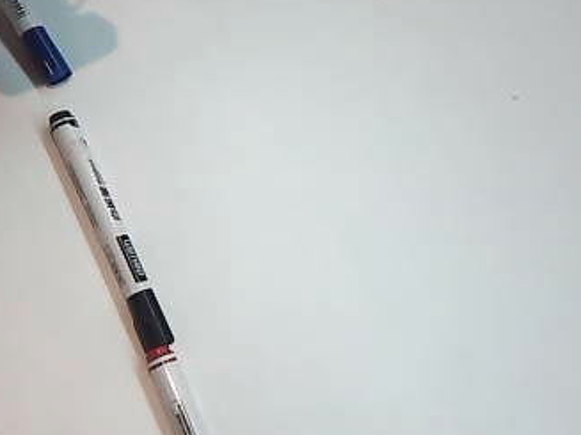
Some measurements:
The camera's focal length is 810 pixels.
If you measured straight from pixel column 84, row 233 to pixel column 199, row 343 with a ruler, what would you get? approx. 8.8 cm
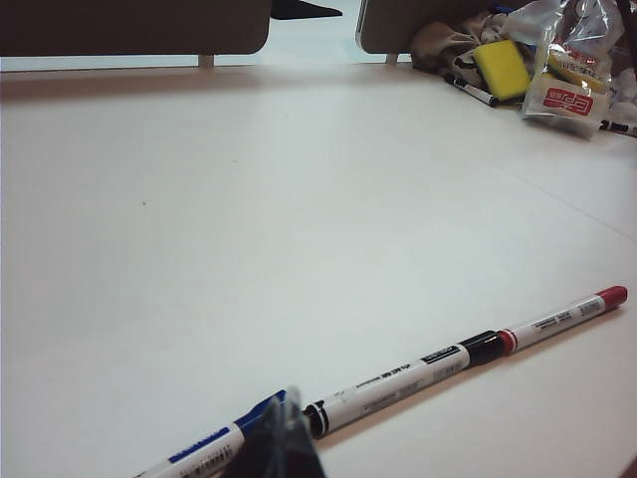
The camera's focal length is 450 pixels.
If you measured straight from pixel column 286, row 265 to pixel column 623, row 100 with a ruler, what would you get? approx. 77.3 cm
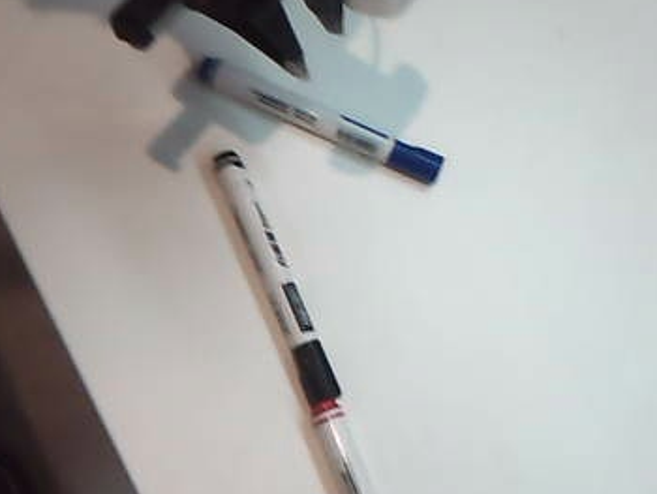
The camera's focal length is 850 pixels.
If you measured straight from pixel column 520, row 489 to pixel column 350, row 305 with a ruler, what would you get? approx. 13.1 cm
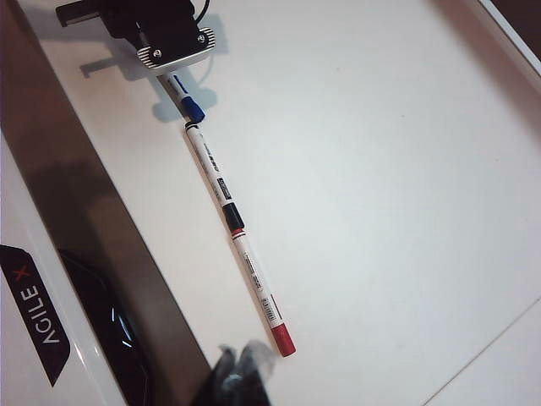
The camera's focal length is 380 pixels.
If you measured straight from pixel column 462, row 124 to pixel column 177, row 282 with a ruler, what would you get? approx. 47.4 cm
